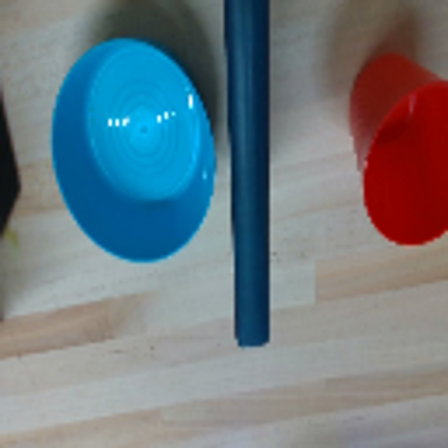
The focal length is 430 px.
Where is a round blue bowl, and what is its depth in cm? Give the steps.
Pixel: (134, 155)
Edges: (54, 150), (211, 150)
Apparent size = 211 − 54 = 157 px
Physical size ≈ 11.6 cm
Distance from the camera = focal length × physical size / apparent size = 430 × 11.6 / 157 = 31.8 cm
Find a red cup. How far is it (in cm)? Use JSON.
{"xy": [404, 190], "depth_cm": 30.4}
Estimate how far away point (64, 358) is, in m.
0.42
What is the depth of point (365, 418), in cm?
44.9
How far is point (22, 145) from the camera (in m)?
0.35
